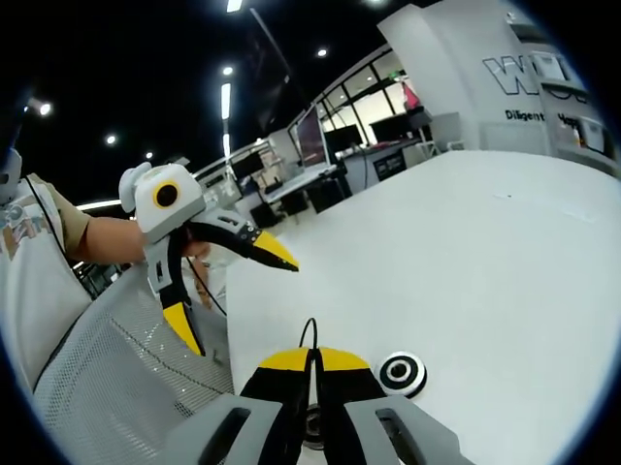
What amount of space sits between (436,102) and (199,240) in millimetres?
2515

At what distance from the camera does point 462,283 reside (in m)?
0.19

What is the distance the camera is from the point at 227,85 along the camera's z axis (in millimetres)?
1953

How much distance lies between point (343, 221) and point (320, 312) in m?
0.29

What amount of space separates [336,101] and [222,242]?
451.9 cm

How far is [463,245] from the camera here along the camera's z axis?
24.2 centimetres

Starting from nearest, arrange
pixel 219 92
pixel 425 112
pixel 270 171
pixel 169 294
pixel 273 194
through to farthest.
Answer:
pixel 169 294, pixel 273 194, pixel 425 112, pixel 219 92, pixel 270 171

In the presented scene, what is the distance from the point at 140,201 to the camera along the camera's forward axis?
0.445 ft

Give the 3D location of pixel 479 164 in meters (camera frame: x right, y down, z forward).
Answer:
(0.583, -0.283, 0.498)

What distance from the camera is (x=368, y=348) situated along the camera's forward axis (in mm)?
181

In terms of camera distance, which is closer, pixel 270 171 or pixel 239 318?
pixel 239 318

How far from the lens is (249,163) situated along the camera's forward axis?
327.4 cm

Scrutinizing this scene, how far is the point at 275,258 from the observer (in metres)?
0.18

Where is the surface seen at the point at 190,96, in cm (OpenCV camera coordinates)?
(-172.8, -209.8, 192.4)

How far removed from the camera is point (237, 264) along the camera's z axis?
1.750 ft

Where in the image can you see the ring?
[310,334]

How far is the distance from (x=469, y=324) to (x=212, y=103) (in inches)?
145.16

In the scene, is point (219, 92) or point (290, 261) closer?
point (290, 261)
